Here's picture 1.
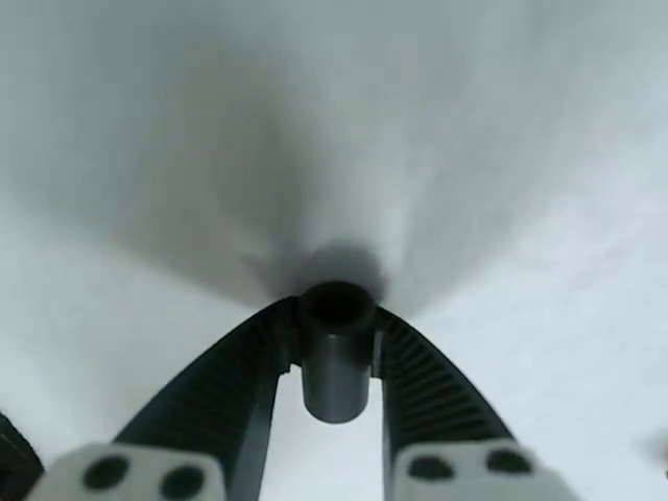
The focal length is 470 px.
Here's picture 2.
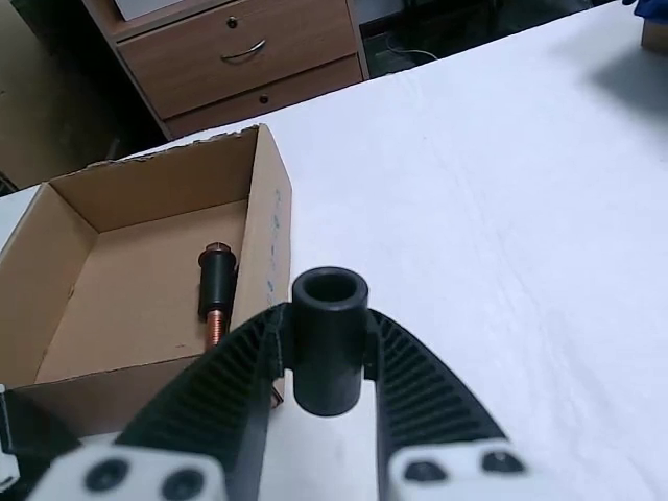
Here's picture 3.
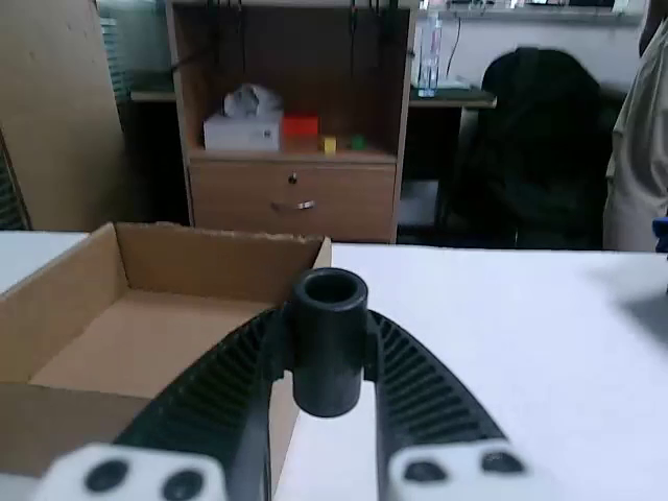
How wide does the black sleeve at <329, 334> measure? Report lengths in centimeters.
Approx. 1.9 centimetres.
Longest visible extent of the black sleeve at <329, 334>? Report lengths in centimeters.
Approx. 4.0 centimetres.
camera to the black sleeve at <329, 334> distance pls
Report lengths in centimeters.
Approx. 11.6 centimetres.
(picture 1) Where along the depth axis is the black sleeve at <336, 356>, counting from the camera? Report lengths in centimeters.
Approx. 11.9 centimetres.
